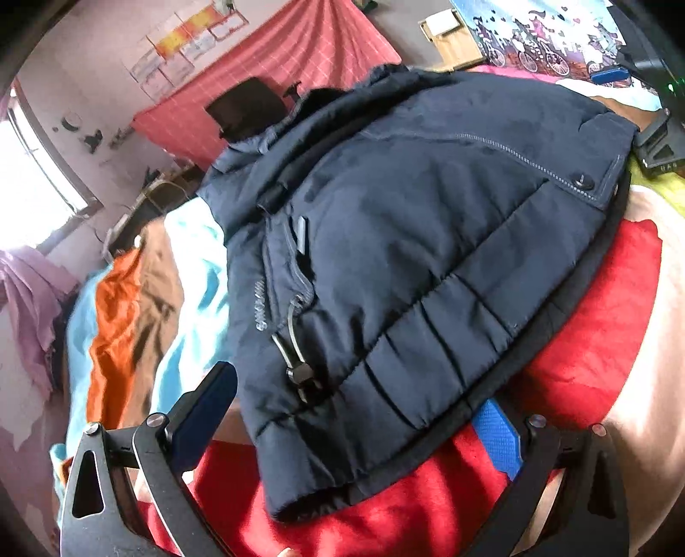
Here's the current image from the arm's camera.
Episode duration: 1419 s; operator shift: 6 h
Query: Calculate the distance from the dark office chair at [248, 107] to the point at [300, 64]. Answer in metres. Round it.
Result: 0.54 m
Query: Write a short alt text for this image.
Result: Dark jacket on colorful striped bedding
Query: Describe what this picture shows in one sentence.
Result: A dark padded jacket lies on a colorful striped cover in front of an open black gripper, with a window, a red curtain-like cloth and papers on the wall behind.
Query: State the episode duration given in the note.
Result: 1419 s
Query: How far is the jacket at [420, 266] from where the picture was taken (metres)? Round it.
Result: 0.11 m
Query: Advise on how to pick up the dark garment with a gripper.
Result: Pinch a thick fold of the padded fabric and lift slowly, keeping the jaws clear of the cord and zipper.
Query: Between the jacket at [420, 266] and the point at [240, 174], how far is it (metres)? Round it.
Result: 0.36 m
